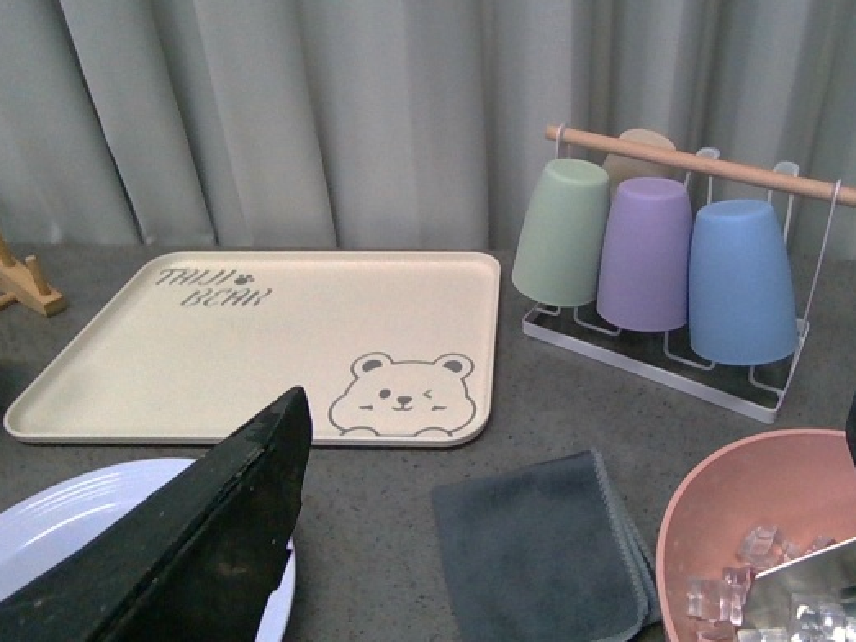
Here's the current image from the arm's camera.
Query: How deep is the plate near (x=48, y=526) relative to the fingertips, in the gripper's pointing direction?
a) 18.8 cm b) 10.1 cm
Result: a
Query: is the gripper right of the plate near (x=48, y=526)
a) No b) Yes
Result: b
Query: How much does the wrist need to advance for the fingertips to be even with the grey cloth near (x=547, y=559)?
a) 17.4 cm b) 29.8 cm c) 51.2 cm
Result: a
